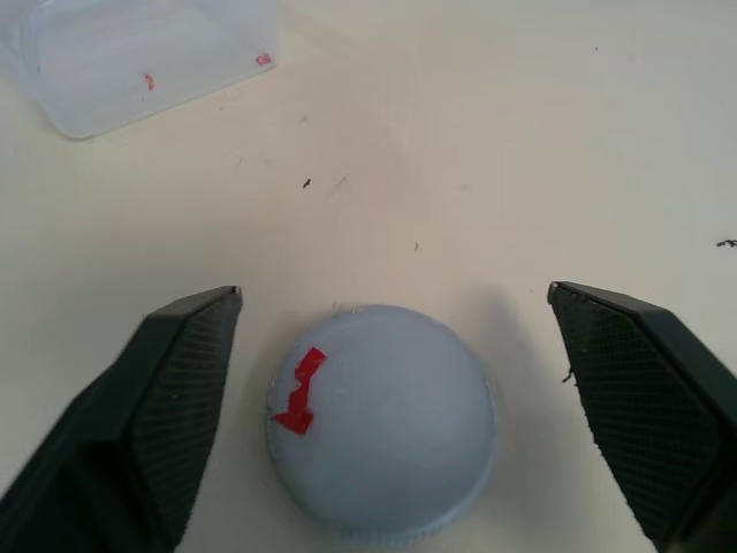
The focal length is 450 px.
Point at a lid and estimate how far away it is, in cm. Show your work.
Pixel: (386, 432)
Edges: (266, 423), (495, 423)
Size in the image = 495 - 266 = 229 px
True size ≈ 4.5 cm
Depth = focal length × true size / size in the image = 450 × 4.5 / 229 = 8.8 cm
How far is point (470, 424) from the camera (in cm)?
8.7
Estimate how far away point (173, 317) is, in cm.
7.3
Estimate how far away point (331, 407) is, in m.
0.084
